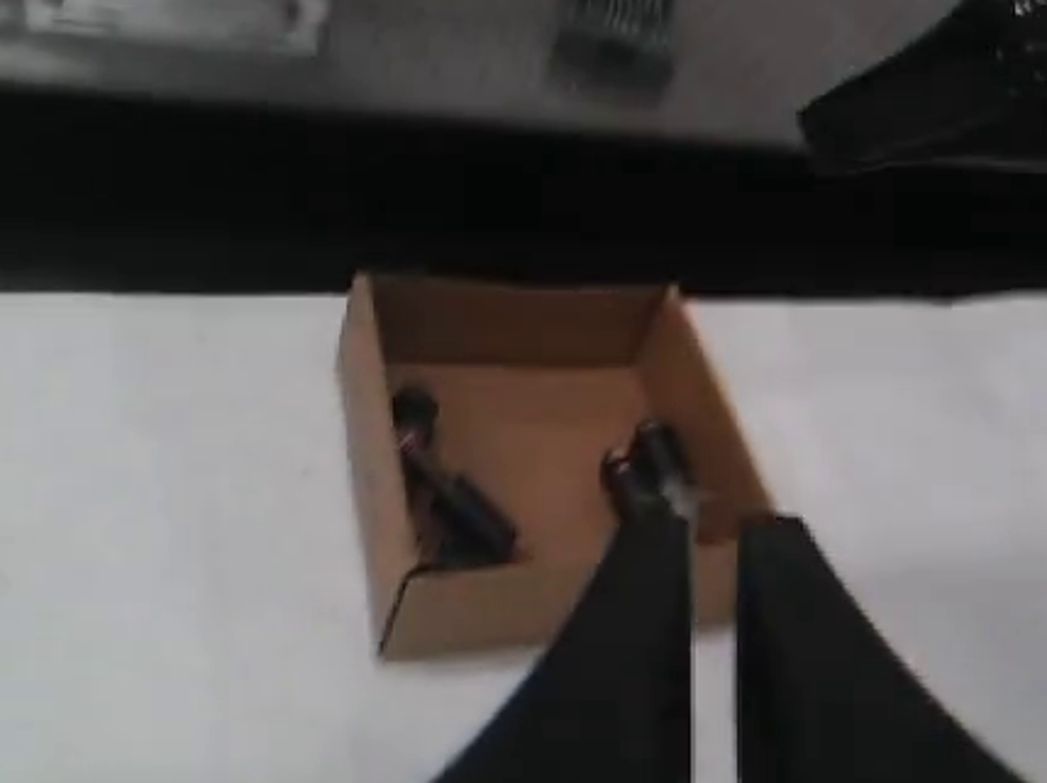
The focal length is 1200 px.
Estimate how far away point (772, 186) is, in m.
0.729
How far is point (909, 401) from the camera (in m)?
0.722
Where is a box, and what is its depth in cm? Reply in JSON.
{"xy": [543, 376], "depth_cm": 60.1}
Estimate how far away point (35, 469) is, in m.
0.450
